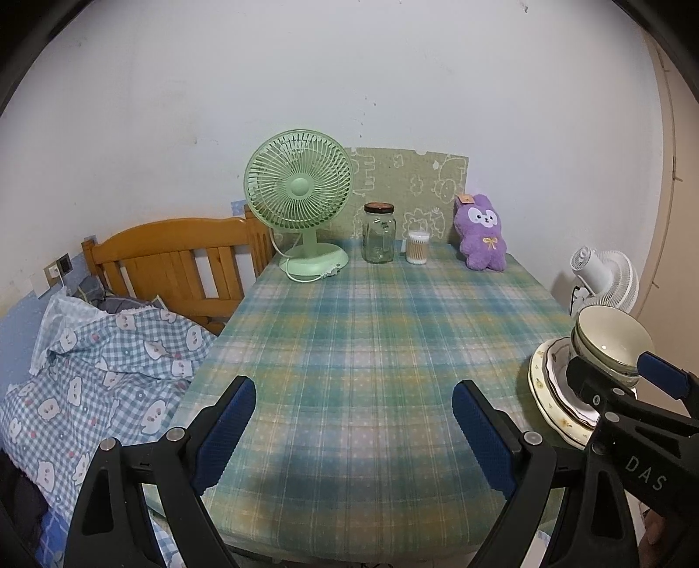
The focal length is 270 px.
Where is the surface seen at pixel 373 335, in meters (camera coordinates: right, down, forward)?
(0.033, 0.049, 0.421)

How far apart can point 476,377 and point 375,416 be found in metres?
0.155

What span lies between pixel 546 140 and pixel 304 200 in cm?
75.7

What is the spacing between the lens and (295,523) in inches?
7.25

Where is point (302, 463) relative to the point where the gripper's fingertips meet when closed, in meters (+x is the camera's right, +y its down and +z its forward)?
(-0.052, 0.131, 0.112)

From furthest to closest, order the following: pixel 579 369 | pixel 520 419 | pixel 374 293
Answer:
pixel 374 293 > pixel 520 419 > pixel 579 369

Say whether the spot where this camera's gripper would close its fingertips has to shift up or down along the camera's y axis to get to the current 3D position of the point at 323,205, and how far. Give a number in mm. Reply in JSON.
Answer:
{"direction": "up", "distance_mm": 227}

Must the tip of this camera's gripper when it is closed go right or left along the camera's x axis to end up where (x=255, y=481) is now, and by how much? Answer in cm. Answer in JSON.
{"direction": "left", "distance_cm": 10.0}

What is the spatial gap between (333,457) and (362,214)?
2.073 feet

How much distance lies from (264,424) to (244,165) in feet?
2.221

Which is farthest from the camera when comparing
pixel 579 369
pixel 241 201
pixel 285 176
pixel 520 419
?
pixel 241 201

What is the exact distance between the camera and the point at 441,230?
29.11 inches

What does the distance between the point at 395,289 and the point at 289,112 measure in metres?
0.545

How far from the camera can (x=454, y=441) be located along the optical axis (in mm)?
258

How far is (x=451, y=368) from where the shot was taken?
1.166 feet

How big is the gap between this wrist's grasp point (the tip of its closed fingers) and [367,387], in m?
0.216

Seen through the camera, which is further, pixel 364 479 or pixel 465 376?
pixel 465 376

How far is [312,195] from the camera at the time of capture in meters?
0.472

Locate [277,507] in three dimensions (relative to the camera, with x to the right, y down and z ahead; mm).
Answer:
(-72, 194, 197)

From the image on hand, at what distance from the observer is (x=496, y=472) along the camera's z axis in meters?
0.065

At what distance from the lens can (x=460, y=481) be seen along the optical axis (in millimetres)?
216

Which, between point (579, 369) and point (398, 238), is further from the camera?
point (398, 238)

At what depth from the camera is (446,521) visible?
0.181 metres

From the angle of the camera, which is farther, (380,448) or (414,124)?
(414,124)

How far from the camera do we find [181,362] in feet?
2.101

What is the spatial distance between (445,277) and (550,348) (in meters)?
0.327

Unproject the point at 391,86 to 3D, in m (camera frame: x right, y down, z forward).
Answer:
(0.100, -0.567, 0.522)
